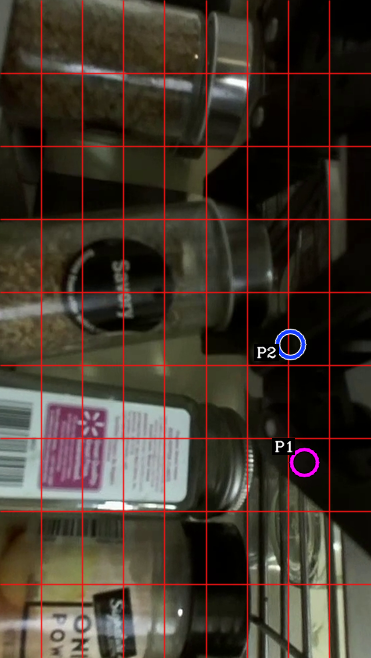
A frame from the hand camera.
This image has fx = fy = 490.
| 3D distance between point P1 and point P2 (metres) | 0.025 |
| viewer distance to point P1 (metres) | 0.102 |
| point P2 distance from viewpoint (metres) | 0.104 |
